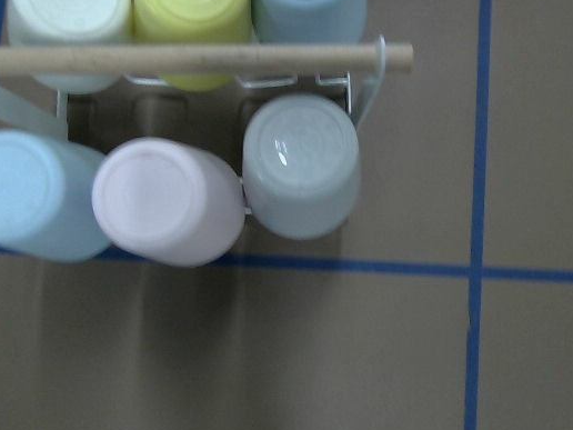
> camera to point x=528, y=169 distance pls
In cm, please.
~40.8 centimeters.
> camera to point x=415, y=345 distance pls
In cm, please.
~40.0 centimeters.
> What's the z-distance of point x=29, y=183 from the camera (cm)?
~25.2 centimeters.
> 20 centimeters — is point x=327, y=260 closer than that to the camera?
No.
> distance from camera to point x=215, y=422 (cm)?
~39.7 centimeters.
